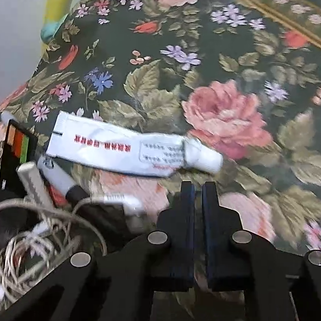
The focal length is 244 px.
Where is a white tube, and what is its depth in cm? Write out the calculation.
Location: (137, 151)
Edges: (130, 174), (139, 132)
Size in the image = √((139 − 130)² + (174 − 132)²) = 43 px
Real size ≈ 2.5 cm
Distance from the camera = focal length × real size ÷ size in the image = 244 × 2.5 ÷ 43 = 14.2 cm
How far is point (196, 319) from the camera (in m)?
0.085
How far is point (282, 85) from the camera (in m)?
0.154
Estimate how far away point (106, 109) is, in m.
0.146
